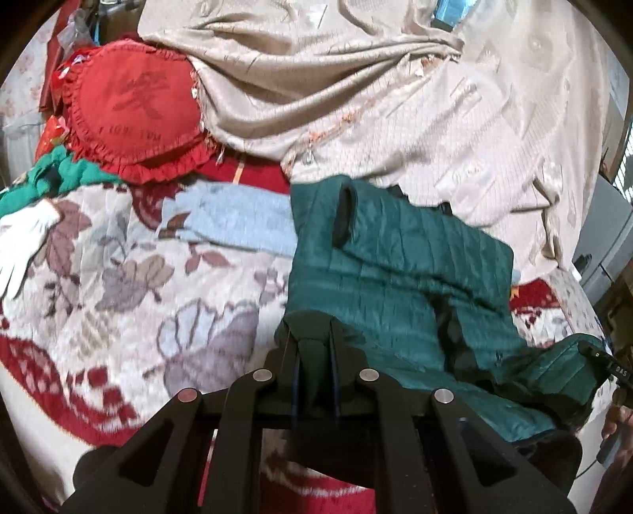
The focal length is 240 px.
the depth at the light blue garment at <237, 222> (metres)? Roughly is fine. -> 0.37 metres
Camera-wise, the floral red-and-white blanket at <119, 293> or the dark green quilted puffer jacket at <400, 273>, which is closer? -> The floral red-and-white blanket
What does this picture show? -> A black gripper reaches over a floral blanket where a dark green quilted garment lies among other fabrics and a red frilled cushion.
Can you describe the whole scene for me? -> A dark green quilted garment and a folded light blue cloth lie on a red and white floral blanket, with a large beige cover bunched up behind them. A round red frilled cushion, a bright green cloth and a white glove-like item are on the left. A black gripper extends in from the bottom, and part of a hand holding something is visible at the right edge.
Please compute the straight-line distance between the floral red-and-white blanket at <119, 293> and the beige bedspread at <356, 79>. In metres, please. Roughly is fine. -> 0.55 metres
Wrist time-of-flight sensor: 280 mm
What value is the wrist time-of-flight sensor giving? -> 280 mm
